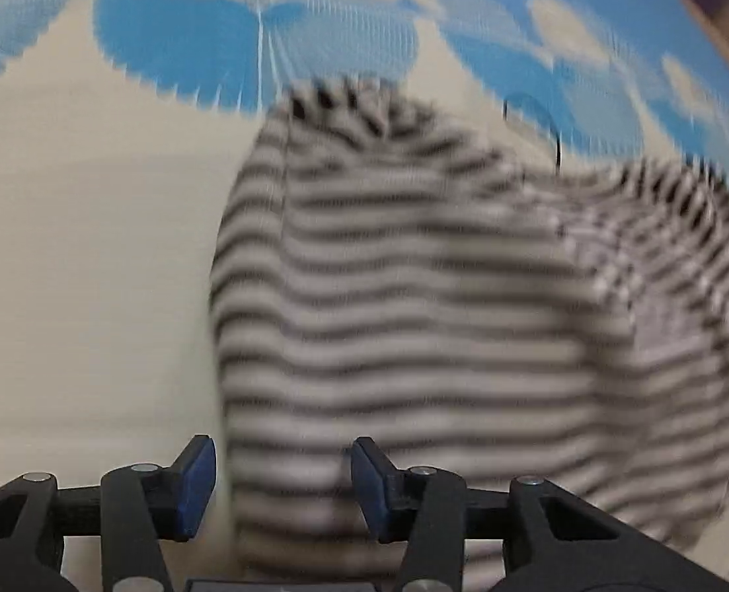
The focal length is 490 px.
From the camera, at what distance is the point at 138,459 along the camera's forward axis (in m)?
0.162

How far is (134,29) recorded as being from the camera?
0.251 m

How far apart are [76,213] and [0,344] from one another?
0.226 feet

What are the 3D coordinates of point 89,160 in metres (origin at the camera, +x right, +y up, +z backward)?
(-0.131, 0.069, -0.205)

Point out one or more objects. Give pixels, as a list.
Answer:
- small black-and-white striped garment (440, 311)

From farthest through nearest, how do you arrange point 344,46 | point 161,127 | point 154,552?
1. point 344,46
2. point 161,127
3. point 154,552

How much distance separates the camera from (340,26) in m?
0.313

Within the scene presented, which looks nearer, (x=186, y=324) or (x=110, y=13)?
(x=186, y=324)

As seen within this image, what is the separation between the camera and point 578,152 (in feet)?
1.137

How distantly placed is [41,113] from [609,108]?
1.507 feet

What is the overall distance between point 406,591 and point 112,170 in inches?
8.64

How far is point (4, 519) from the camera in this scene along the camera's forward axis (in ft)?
0.216

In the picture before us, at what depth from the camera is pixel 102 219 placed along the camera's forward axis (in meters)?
0.195

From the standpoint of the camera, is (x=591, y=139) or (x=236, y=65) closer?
(x=236, y=65)

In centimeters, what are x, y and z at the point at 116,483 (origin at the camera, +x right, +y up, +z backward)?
(-4.7, -3.7, -8.1)

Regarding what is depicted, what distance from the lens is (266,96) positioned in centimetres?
25.9

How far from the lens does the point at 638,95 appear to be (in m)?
0.456

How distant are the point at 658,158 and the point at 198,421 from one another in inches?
18.07
